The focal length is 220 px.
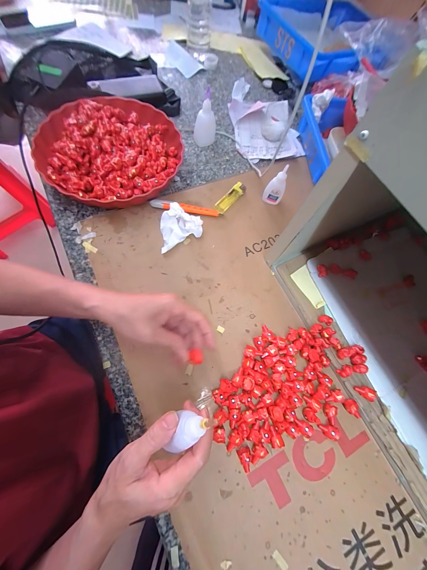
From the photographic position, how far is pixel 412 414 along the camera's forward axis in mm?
303

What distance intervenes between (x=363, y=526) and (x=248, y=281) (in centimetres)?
34.5

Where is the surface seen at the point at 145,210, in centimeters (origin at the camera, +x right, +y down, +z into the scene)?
(-12.1, -13.3, 39.2)

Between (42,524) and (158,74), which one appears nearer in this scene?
(42,524)

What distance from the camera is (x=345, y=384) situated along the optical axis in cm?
31.6

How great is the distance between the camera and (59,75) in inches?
16.52

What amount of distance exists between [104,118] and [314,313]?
49.3 cm

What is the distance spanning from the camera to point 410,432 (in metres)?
0.294

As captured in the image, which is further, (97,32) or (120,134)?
(97,32)

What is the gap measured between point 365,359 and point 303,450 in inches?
6.05

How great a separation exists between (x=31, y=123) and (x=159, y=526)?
69.9 cm

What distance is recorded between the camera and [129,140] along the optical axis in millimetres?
392

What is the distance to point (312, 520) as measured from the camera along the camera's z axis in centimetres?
26.9

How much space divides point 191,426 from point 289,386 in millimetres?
173

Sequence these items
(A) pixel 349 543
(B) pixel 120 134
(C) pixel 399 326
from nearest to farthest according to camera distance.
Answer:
(A) pixel 349 543, (C) pixel 399 326, (B) pixel 120 134

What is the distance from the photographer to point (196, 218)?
1.227 ft

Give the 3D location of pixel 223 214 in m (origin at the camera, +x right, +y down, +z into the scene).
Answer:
(0.018, -0.130, 0.405)

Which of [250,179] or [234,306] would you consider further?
[250,179]

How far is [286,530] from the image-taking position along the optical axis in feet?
0.865

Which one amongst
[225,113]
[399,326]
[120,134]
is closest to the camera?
[399,326]

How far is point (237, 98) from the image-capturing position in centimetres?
52.8

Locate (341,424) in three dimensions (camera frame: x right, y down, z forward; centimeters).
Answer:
(18.0, 19.5, 30.6)

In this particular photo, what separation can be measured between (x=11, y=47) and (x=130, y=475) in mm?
888
